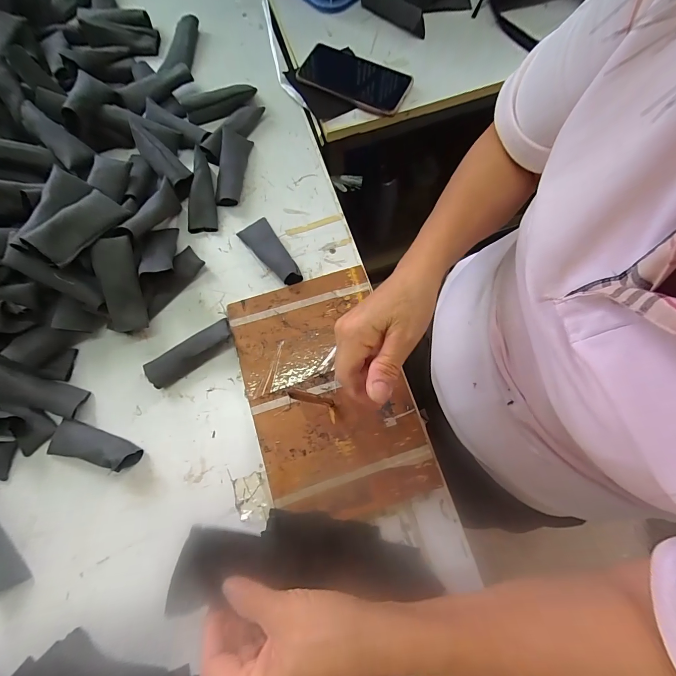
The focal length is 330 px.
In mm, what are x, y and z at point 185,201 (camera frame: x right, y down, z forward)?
(-211, -189, 456)

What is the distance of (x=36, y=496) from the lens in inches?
14.52

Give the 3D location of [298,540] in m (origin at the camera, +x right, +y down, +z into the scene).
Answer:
(-0.040, 0.209, 0.340)

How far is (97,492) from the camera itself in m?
0.369

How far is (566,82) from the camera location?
0.239 m

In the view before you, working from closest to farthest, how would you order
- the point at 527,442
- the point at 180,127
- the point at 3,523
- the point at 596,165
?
1. the point at 596,165
2. the point at 527,442
3. the point at 3,523
4. the point at 180,127

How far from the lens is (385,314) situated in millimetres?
237

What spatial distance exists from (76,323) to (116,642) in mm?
333

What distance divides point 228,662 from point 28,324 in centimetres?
38.7

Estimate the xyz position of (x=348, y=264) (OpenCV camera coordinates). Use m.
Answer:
(0.013, -0.096, 0.428)

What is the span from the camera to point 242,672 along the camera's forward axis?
7.61 inches

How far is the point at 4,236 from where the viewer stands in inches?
13.74

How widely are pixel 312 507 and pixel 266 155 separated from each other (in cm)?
46.8

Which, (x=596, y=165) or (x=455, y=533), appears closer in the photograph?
(x=596, y=165)

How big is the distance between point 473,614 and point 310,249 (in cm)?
39.2

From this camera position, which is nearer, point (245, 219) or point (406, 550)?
point (406, 550)

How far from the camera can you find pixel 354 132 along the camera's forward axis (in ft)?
1.607

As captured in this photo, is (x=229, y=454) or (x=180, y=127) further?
(x=180, y=127)

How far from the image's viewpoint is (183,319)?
0.413 meters

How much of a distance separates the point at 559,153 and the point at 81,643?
588 mm

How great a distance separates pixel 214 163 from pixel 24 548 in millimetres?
518

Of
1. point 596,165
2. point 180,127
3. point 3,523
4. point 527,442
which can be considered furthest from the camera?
point 180,127

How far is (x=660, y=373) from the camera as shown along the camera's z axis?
181mm
